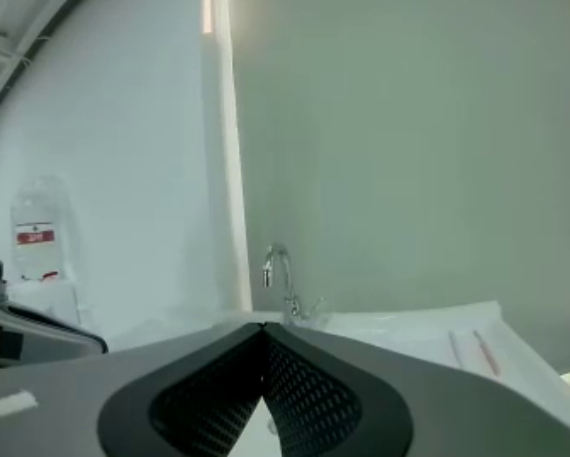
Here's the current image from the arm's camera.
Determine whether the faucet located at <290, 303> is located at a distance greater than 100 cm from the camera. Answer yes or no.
No

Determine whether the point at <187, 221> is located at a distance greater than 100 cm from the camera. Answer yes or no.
No

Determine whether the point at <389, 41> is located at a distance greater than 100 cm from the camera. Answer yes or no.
No

